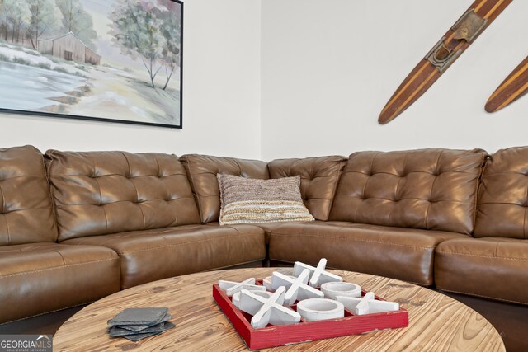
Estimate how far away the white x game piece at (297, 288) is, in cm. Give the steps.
Edge pixels: (270, 281), (323, 296)
Real size ≈ 13.9 cm
Size in pixels = √((323 − 270)² + (296 − 281)²) = 55 px
Focal length ≈ 400 px
Depth = focal length × real size / size in pixels = 400 × 13.9 / 55 = 101.1 cm
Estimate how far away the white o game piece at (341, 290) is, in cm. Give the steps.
Edge pixels: (321, 290), (362, 289)
Real size ≈ 10.5 cm
Size in pixels = √((362 − 321)² + (290 − 289)²) = 41 px
Depth = focal length × real size / size in pixels = 400 × 10.5 / 41 = 102.4 cm
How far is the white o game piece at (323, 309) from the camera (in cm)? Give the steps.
Edge pixels: (296, 311), (344, 307)
Real size ≈ 10.6 cm
Size in pixels = √((344 − 296)² + (311 − 307)²) = 48 px
Depth = focal length × real size / size in pixels = 400 × 10.6 / 48 = 88.3 cm
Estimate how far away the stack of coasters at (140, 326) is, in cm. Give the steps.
Edge pixels: (107, 327), (174, 324)
Real size ≈ 14.3 cm
Size in pixels = √((174 − 107)² + (327 − 324)²) = 67 px
Depth = focal length × real size / size in pixels = 400 × 14.3 / 67 = 85.4 cm
